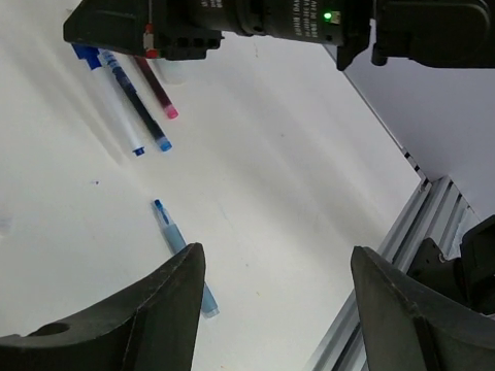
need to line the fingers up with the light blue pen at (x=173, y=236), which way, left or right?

left

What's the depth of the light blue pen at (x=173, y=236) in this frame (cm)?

32.5 centimeters

